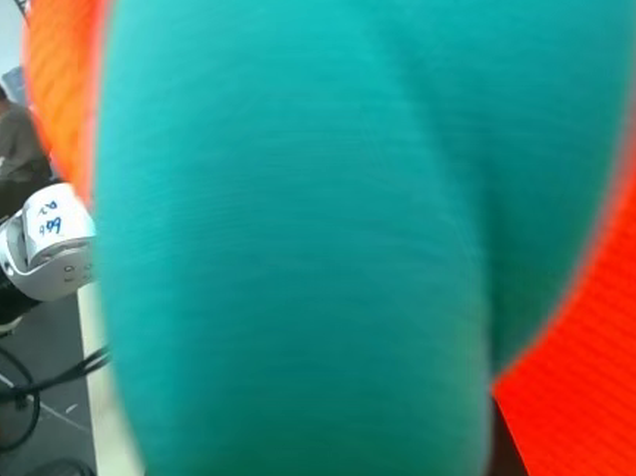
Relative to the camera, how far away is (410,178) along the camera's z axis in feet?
0.194

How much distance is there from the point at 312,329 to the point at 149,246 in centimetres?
1.7

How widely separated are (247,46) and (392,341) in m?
0.032

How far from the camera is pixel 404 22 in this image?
6.3cm

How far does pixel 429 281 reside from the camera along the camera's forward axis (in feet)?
0.192

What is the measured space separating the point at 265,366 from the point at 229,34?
33mm

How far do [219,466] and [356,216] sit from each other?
27 mm

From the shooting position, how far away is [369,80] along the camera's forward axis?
60 millimetres

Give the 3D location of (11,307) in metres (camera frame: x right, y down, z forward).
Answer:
(-0.194, 0.044, 0.349)

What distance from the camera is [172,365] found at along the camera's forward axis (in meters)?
0.053

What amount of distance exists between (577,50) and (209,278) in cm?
4.8

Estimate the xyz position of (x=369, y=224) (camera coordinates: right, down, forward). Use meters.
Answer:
(0.005, -0.001, 0.057)

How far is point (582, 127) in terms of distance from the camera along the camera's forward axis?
6.9cm

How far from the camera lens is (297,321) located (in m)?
0.054

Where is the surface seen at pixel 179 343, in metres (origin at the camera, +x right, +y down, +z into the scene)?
(-0.013, 0.010, 0.053)

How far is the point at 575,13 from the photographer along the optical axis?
0.222 feet

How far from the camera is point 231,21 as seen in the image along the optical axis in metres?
0.058
